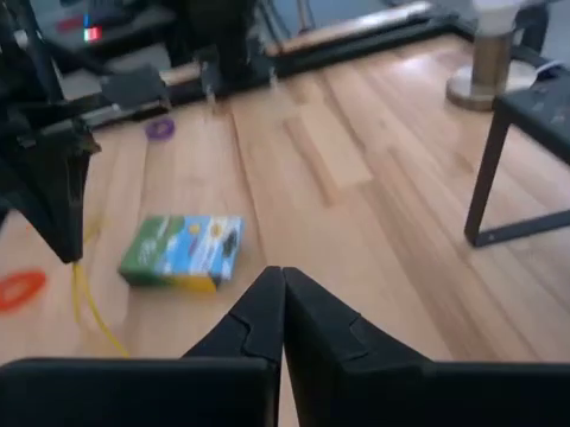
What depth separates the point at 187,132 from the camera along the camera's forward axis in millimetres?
578

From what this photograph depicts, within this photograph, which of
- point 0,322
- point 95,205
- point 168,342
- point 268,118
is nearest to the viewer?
point 168,342

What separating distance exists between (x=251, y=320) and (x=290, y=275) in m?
0.029

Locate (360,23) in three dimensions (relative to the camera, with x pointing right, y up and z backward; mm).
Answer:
(142, 365, -752)

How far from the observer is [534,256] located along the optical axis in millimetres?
327

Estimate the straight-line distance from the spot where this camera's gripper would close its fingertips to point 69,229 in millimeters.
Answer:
185

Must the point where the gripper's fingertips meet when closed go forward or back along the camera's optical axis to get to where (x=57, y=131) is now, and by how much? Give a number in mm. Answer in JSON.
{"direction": "forward", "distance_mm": 107}

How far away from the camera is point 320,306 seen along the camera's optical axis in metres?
0.080

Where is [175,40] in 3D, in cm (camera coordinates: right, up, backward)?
(-26.8, 42.0, -91.6)

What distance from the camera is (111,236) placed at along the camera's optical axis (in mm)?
429

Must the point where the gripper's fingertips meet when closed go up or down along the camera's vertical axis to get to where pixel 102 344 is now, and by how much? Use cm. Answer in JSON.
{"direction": "down", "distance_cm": 9.6}

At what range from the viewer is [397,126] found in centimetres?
49.7

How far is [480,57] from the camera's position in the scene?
47.8 centimetres

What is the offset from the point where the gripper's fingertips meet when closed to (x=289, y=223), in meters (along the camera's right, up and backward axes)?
(0.002, 0.009, -0.291)

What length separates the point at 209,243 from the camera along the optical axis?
1.179 ft

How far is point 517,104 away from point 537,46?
1.548 ft

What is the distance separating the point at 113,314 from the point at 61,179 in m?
0.171

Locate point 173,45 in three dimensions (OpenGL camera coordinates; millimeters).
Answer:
(-272, 410, -920)

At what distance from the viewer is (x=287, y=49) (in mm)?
713

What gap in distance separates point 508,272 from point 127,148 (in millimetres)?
510

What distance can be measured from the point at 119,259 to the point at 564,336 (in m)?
0.390

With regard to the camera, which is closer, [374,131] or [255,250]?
[255,250]

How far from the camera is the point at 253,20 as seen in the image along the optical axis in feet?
2.033

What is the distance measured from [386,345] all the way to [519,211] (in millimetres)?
357

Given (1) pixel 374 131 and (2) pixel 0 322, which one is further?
(1) pixel 374 131

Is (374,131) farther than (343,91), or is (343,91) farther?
(343,91)

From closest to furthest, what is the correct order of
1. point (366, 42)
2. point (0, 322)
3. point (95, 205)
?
point (0, 322) → point (95, 205) → point (366, 42)
